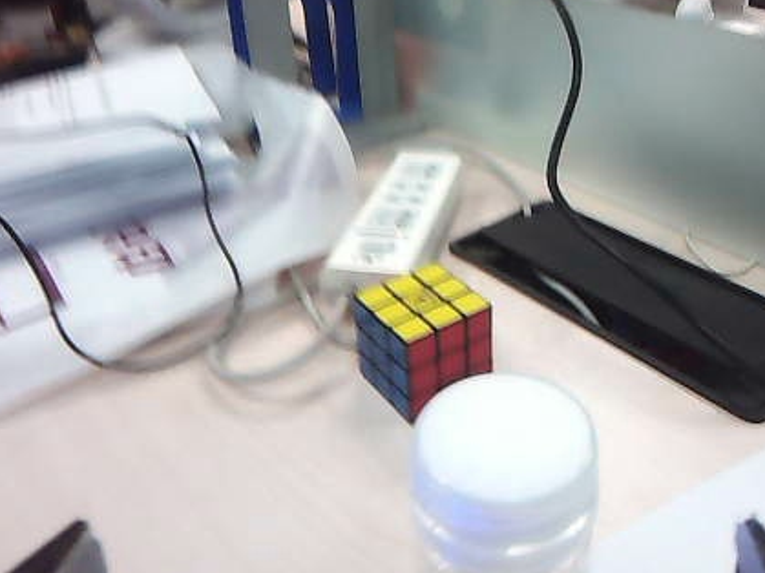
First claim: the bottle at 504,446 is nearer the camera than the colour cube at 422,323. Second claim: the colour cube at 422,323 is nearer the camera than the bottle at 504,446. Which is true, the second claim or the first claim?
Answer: the first claim
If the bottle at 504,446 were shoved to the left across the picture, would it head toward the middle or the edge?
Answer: the middle
